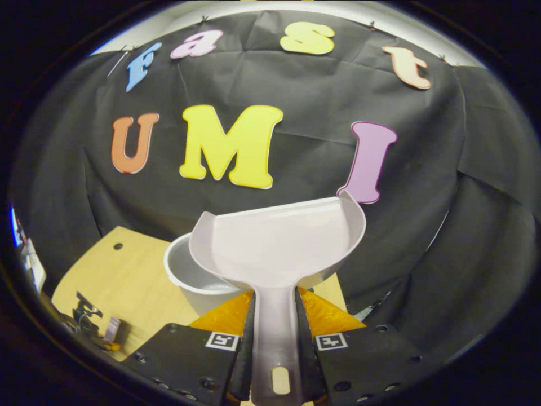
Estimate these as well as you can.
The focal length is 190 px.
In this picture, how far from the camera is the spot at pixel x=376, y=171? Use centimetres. About 48.1cm from the camera.
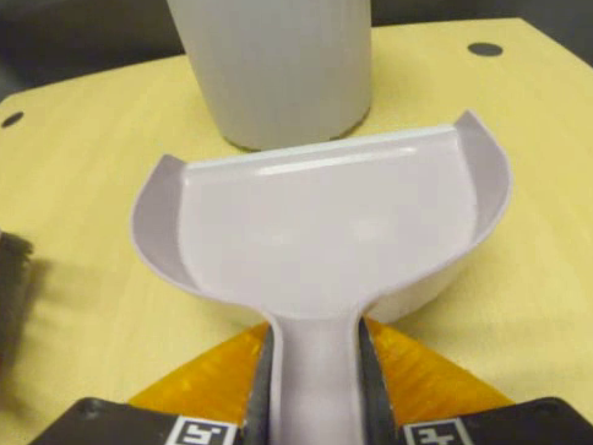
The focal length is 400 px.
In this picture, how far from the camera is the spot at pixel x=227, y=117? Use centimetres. About 37.5cm from the camera.
